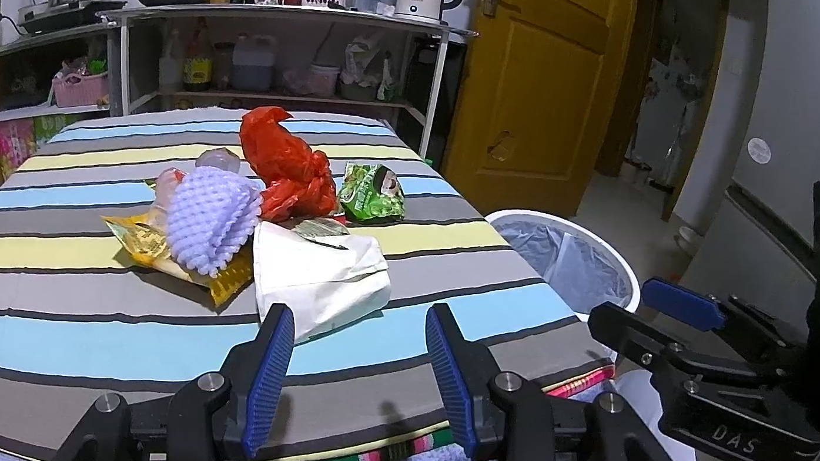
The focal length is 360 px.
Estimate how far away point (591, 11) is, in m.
1.069
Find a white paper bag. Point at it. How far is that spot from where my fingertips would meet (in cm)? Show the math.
Where the fingertips would meet: pixel (362, 311), depth ≈ 13.1 cm
White paper bag: pixel (332, 280), depth ≈ 20.9 cm
Forward = object depth - fingertip depth = 20.9 - 13.1 = 7.8 cm
Right of the fingertips ≈ -1.8 cm
Down from the fingertips ≈ 0.2 cm
Total distance = √(forward² + right² + down²) = √(7.8² + (-1.8)² + 0.2²) = 8.0 cm
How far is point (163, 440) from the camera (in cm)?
6.2
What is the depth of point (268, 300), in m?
0.195
